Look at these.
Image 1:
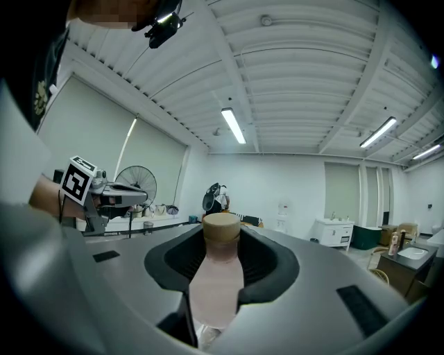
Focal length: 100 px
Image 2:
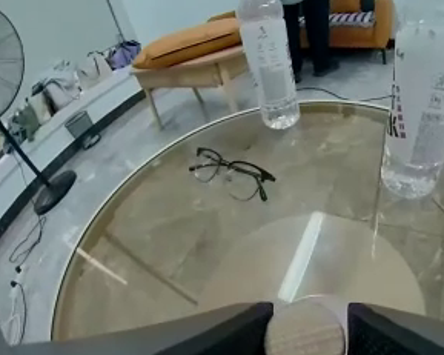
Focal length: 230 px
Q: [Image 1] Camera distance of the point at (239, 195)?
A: 3.33 m
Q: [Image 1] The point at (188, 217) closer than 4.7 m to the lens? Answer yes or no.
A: yes
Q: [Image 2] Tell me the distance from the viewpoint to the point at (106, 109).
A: 2.39 m
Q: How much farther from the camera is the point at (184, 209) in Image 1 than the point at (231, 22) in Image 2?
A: 2.13 m
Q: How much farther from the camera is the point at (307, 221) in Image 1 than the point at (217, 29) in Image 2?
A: 1.34 m
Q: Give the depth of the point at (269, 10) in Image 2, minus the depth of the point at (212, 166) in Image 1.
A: -3.70 m
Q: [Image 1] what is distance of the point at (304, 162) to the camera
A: 2.72 m
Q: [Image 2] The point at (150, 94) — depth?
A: 1.65 m
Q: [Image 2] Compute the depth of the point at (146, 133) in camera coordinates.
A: 1.86 m
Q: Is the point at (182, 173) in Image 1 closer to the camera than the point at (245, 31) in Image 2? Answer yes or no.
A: no
